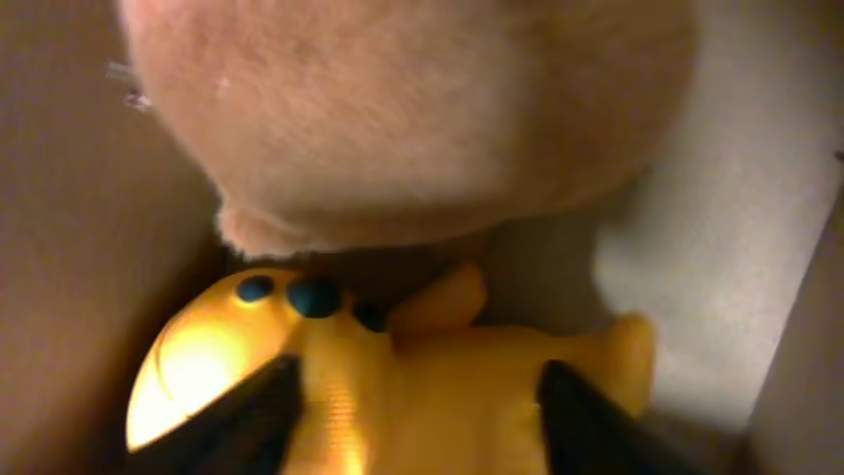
**Question:** For pointing straight at the brown plush near (388, 123), is the needed shift up or down in the camera frame?
**Answer:** up

**Question:** Estimate the distance between the camera and the brown plush near (388, 123). Roughly is fine.
**Answer:** 7 cm

**Question:** Range to the yellow toy near (420, 381)? Roughly is fine.
**Answer:** 10 cm

